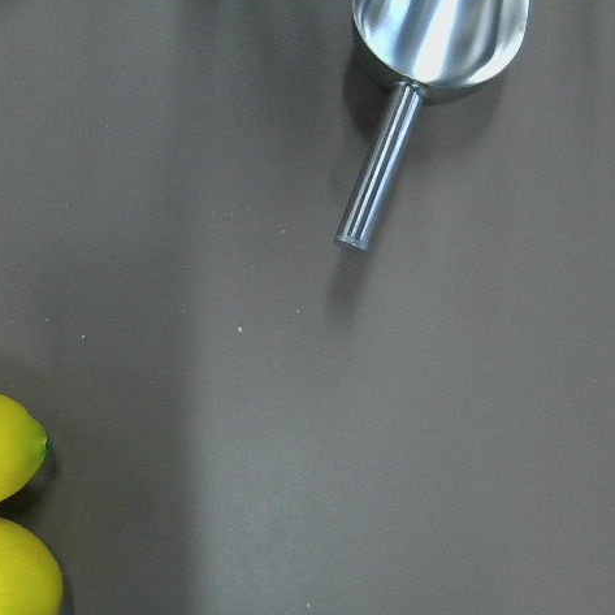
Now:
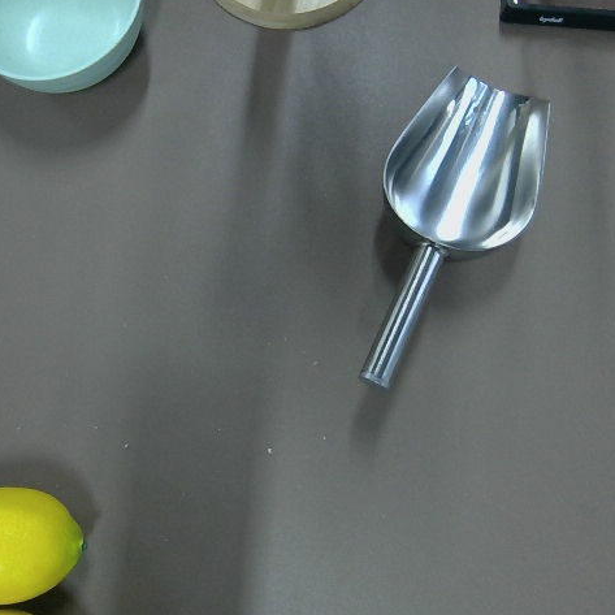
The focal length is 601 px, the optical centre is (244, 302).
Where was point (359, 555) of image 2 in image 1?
[340, 427]
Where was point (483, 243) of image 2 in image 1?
[467, 80]
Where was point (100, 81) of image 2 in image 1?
out of view
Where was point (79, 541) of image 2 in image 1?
[43, 440]
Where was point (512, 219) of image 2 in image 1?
[498, 50]
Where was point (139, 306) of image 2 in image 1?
[81, 180]
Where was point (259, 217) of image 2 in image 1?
[210, 67]
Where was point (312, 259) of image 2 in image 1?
[274, 113]
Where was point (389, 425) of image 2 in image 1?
[366, 293]
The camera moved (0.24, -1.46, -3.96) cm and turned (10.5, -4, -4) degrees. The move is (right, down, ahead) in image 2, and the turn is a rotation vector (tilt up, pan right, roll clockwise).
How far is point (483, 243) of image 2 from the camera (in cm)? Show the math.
Same point in image 1: (467, 80)
Lens distortion: small
With the camera's turn undone = (467, 80) rotated by (-10.5, 4, 4) degrees = (515, 211)
Shift in x = 515 - 483 = 32 px
Pixels from centre = 515 - 244 = 271 px
Depth = (focal length · move right - pixels from centre · move ahead) / shift = (601 · 0.24 - 271 · (-3.96)) / 32 = (144.24 - (-1073.16)) / 32 = 1217.4 / 32 = 38.0 cm
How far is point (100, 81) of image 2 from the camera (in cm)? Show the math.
Same point in image 1: out of view, so can't triangulate
Depth ≈ 44.4 cm
